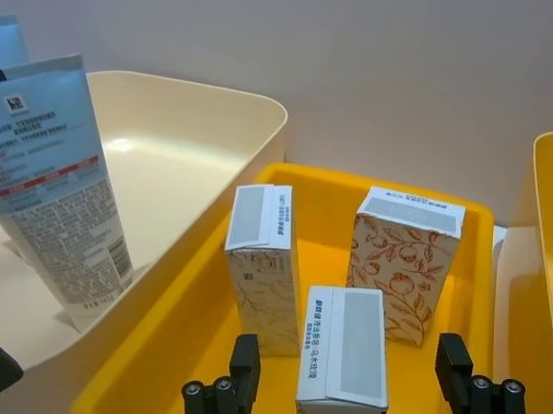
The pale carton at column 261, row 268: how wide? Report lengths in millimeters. 35 millimeters
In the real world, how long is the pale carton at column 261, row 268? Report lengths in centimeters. 10.0 centimeters
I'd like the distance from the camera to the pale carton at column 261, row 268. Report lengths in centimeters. 22.9 centimeters
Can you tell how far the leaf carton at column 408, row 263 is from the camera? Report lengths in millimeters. 260 millimeters
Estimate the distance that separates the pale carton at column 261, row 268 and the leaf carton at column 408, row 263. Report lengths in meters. 0.089 meters
